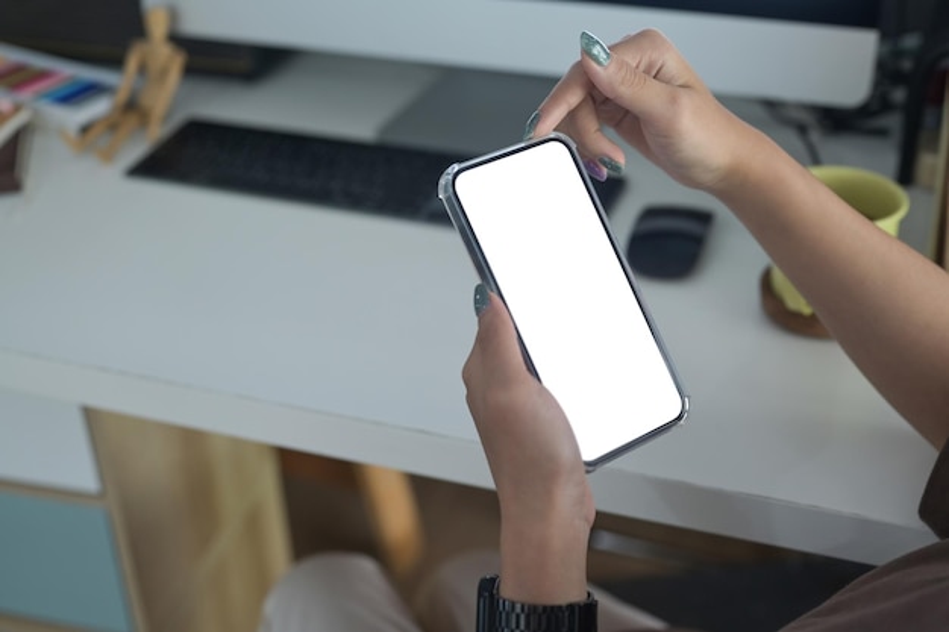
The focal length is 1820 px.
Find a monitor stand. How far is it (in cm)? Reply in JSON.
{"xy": [469, 112], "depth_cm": 137.8}
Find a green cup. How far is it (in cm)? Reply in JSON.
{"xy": [864, 202], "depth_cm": 114.5}
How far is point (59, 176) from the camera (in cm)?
129.2
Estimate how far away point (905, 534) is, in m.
0.98
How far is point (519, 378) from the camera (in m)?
0.91
